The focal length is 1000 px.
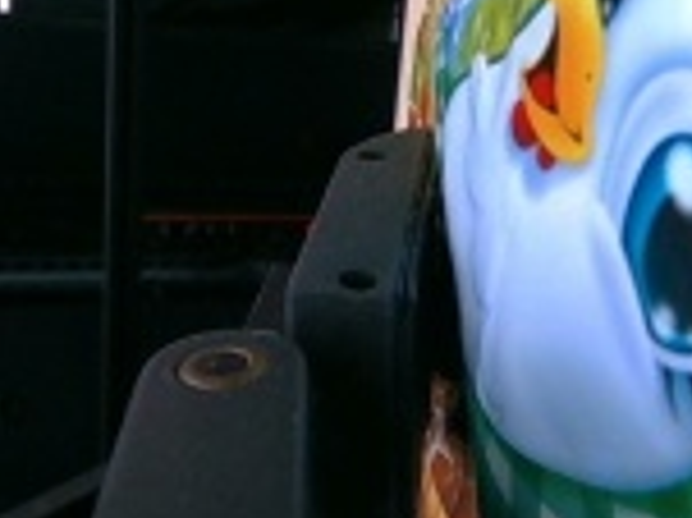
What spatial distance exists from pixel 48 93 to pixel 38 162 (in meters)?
0.138

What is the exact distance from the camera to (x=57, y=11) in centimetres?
166.1

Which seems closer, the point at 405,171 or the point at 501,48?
the point at 501,48

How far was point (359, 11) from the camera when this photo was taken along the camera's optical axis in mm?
1883

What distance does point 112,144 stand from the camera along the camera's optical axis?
1.174 metres

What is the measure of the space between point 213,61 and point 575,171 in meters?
1.787

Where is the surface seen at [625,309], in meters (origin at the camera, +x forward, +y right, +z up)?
(0.062, 0.018, -0.003)

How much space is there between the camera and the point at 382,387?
0.276 feet

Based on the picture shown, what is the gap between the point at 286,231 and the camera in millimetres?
1977

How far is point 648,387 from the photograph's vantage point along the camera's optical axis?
0.060 metres

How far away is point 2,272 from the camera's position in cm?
167.8

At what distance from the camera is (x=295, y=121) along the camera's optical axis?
6.153ft

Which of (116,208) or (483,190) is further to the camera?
(116,208)

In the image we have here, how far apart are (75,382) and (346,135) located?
64.4 centimetres

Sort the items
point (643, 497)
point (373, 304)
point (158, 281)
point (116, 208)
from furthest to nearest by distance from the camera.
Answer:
1. point (158, 281)
2. point (116, 208)
3. point (373, 304)
4. point (643, 497)

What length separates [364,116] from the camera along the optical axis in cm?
187.6

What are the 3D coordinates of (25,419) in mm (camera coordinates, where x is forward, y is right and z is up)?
(1637, -480, -244)

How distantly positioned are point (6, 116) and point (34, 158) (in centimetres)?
8.7

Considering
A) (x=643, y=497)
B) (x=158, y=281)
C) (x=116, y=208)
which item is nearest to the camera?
(x=643, y=497)

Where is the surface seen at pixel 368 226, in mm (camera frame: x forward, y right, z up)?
(93, 2, 3)

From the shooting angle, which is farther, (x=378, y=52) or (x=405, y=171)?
(x=378, y=52)

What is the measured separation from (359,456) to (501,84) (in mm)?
34

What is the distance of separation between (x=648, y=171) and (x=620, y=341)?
1.1cm
